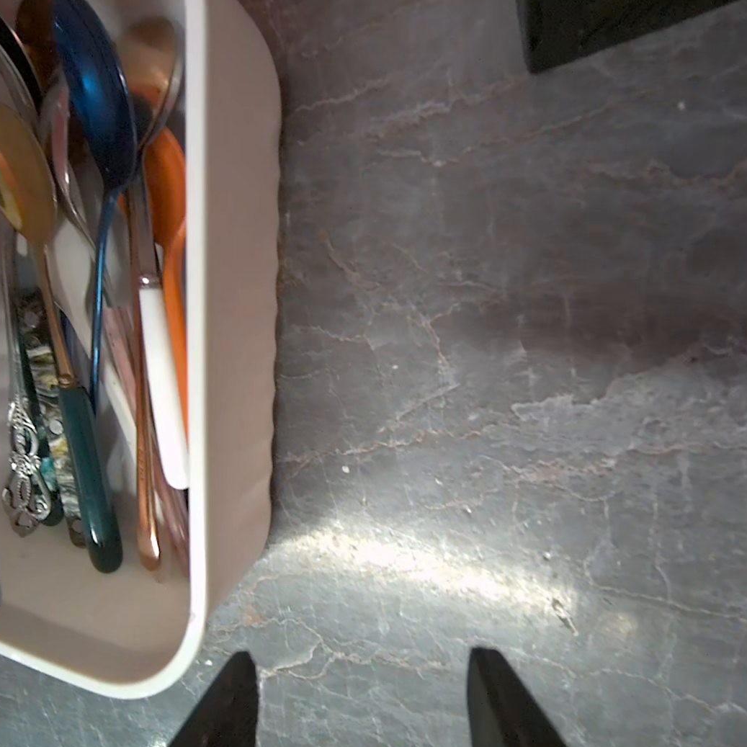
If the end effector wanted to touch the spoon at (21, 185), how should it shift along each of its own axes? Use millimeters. 133 mm to the left, 76 mm up, 140 mm forward
